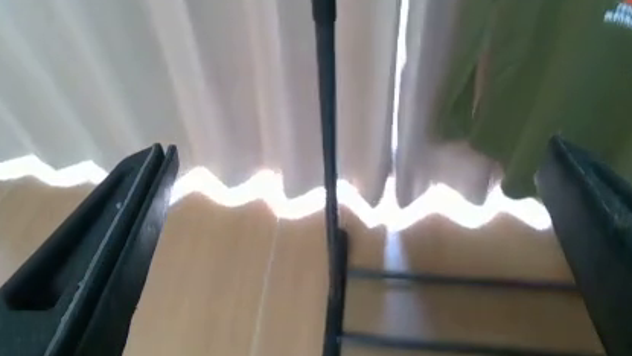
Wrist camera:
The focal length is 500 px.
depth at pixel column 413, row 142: 102 cm
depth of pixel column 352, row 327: 103 cm
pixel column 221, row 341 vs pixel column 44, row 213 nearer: Pixel column 221, row 341
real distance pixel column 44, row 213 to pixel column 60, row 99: 38 cm
